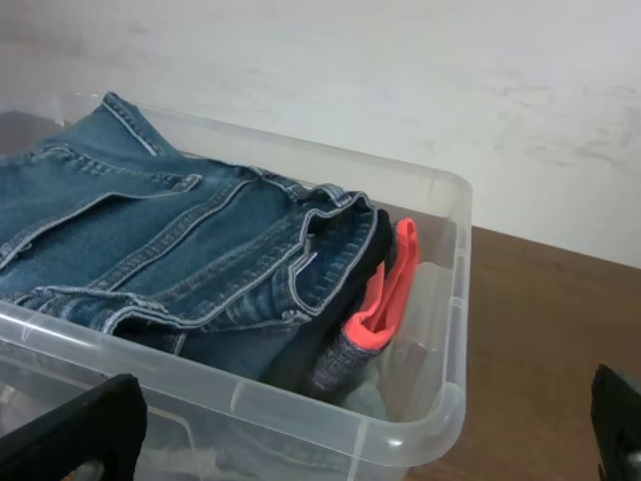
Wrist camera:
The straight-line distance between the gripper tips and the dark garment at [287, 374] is 5.4 inches.
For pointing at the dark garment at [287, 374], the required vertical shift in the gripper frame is down.
